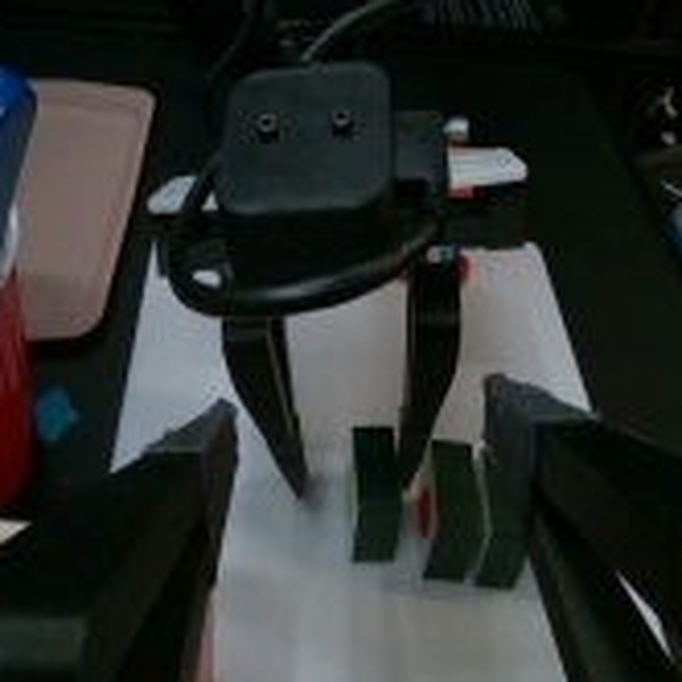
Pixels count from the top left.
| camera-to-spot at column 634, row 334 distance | 407 millimeters. |
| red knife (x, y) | No red knife in view. |
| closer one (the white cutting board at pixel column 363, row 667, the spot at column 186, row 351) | The white cutting board at pixel column 363, row 667. |
